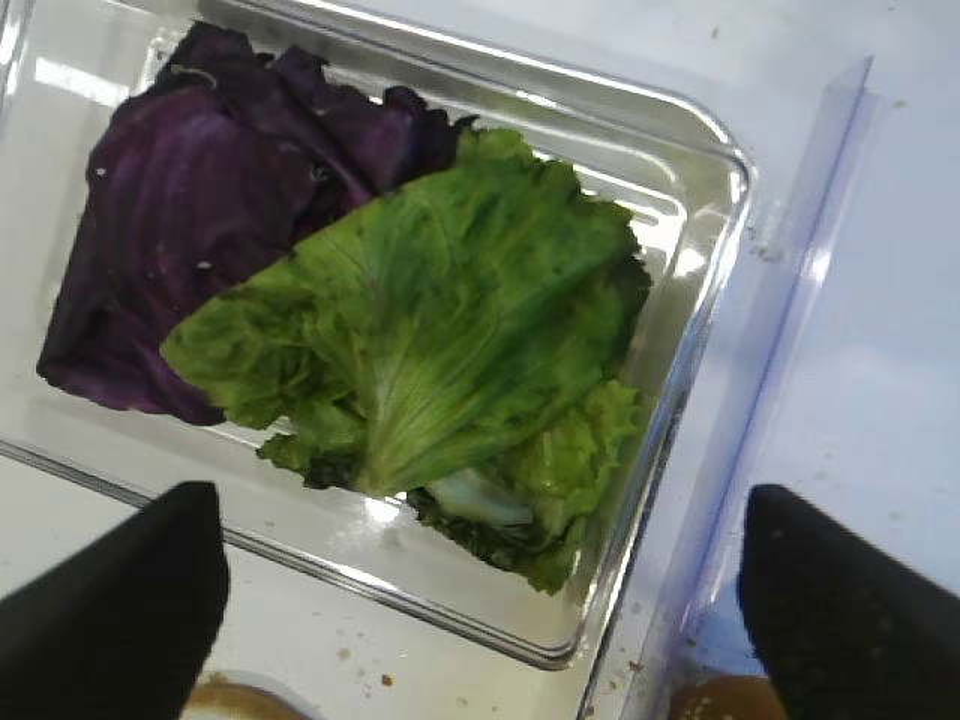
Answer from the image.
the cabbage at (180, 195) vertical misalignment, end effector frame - 4 cm up
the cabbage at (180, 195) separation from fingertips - 13 cm
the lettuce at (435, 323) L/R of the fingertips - left
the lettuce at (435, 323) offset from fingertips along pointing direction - 8 cm
